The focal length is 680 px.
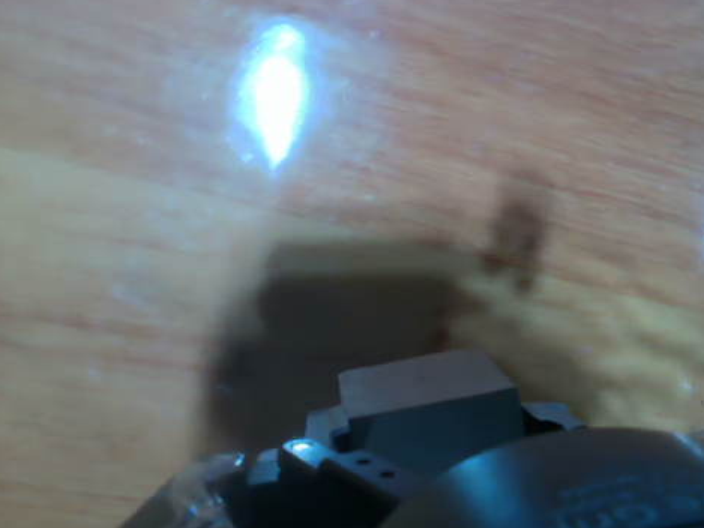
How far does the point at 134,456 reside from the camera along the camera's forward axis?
359mm

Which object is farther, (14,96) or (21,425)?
(21,425)

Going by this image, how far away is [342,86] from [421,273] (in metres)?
0.105

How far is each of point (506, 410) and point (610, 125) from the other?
0.783 feet

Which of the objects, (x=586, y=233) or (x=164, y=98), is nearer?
(x=164, y=98)

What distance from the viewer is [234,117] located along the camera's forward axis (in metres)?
0.340

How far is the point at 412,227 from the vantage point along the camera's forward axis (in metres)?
0.358

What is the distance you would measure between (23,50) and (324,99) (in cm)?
14.9

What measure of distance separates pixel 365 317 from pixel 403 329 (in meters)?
0.021

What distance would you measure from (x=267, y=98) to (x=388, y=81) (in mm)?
61

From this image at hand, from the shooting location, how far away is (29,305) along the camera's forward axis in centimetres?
34.2

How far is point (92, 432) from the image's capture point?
355mm

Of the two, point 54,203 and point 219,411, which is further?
point 219,411

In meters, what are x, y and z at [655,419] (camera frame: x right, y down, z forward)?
(0.168, 0.086, 0.388)

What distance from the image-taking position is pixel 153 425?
1.175 ft

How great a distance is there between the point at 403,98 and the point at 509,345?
0.144 meters

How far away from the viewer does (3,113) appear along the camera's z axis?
0.327 m

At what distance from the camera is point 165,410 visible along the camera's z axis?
14.07 inches

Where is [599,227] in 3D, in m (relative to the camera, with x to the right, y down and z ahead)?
(0.131, -0.019, 0.369)

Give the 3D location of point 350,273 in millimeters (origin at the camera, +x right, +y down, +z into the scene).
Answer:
(-1, 5, 358)

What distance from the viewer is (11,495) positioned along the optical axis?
0.355 m
